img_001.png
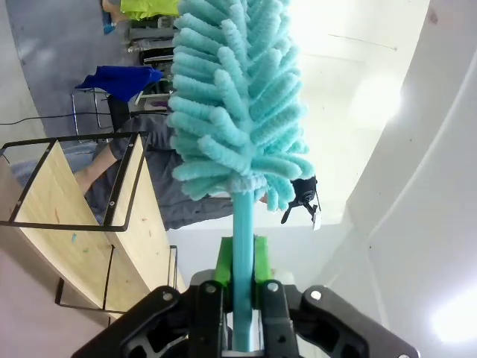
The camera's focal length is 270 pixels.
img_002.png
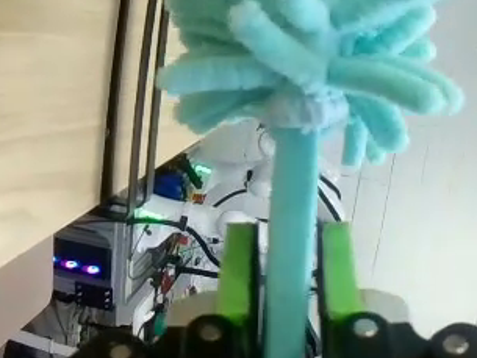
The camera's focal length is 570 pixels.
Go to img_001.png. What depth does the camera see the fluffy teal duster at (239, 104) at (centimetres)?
Around 10.7 cm

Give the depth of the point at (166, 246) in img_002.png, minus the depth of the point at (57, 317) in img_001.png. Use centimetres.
171.2 cm

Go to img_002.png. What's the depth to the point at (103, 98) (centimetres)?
Around 26.9 cm

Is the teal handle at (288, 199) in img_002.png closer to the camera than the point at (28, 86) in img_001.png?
Yes

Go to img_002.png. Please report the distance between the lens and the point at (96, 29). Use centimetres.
Around 24.4 cm

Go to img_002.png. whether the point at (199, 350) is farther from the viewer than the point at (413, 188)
No

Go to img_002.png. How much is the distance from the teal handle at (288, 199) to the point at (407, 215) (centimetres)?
Around 322.4 cm

